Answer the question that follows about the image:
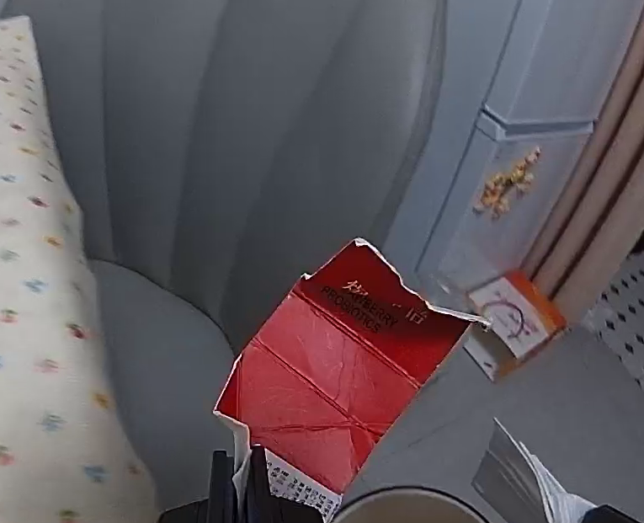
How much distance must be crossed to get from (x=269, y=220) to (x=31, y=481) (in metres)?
0.35

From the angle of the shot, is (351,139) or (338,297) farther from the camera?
(351,139)

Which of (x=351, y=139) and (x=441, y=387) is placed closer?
(x=351, y=139)

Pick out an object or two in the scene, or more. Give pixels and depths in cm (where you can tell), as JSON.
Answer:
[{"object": "mask", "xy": [537, 486]}, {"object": "grey chair", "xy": [235, 130], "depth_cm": 47.2}]

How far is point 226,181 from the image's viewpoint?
1.627 feet

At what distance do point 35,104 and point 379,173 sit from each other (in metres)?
0.25

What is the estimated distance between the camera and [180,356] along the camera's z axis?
525 millimetres

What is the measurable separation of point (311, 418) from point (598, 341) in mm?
1556

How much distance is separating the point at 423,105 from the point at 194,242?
306 mm

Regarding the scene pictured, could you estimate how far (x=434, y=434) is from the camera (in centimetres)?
104.4

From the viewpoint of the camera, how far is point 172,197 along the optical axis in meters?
0.55

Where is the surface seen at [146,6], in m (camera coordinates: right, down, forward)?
(-0.165, -0.268, 0.464)

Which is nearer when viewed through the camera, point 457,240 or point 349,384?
point 349,384

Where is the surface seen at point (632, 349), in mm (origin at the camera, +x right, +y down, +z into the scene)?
(1017, 237, 1443)

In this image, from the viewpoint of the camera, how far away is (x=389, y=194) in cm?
36.0

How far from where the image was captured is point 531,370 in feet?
4.10

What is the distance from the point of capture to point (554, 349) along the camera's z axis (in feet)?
4.37

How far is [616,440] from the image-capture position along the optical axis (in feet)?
3.79
